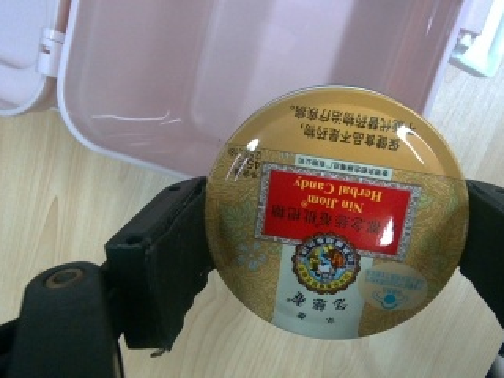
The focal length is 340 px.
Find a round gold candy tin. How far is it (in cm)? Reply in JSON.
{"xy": [336, 200], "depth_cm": 8.5}
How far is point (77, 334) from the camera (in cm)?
5.1
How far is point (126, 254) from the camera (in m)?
0.064
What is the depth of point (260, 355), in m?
0.307
